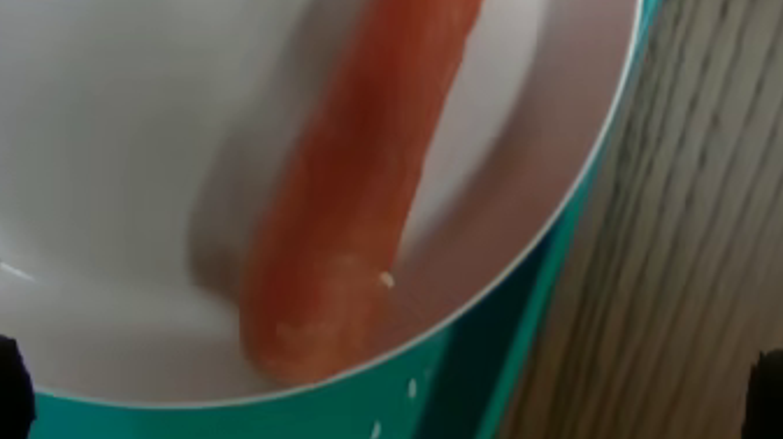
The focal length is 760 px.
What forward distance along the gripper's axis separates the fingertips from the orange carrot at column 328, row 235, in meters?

0.055 meters.

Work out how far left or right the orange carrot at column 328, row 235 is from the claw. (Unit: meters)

Left: 0.012 meters.

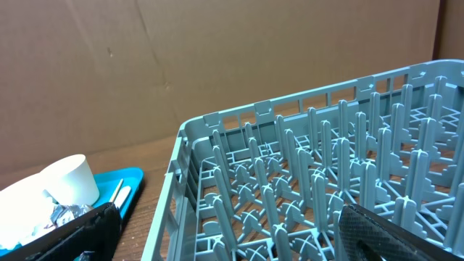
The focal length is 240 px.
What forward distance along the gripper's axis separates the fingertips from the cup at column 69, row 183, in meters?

0.249 meters.

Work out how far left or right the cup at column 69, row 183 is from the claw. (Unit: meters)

Left: 0.274 meters.

